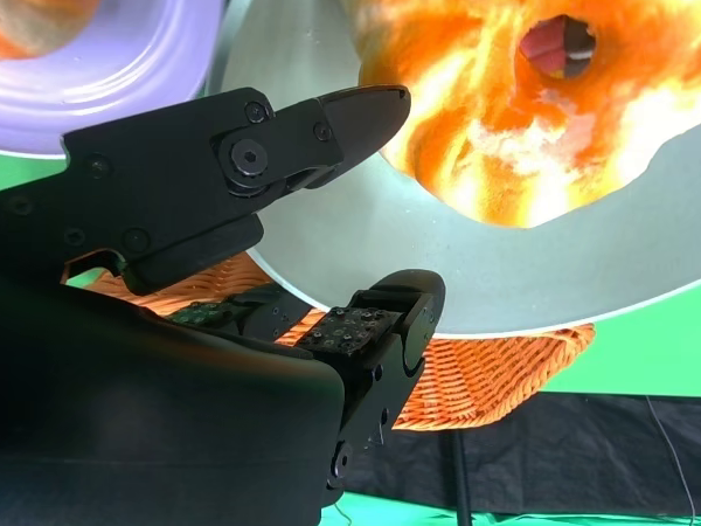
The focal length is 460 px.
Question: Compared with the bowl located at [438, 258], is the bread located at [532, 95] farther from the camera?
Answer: No

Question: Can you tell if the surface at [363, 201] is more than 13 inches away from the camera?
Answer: No

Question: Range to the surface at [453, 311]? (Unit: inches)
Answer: Around 8.7 inches

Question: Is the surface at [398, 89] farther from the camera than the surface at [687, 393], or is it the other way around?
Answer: The surface at [687, 393]

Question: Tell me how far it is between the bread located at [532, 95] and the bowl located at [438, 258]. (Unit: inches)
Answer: Around 4.4 inches

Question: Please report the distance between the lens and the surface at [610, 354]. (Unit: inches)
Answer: Around 18.2 inches

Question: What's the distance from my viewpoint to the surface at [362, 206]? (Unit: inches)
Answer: Around 8.6 inches

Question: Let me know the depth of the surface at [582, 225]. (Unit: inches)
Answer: Around 8.5 inches

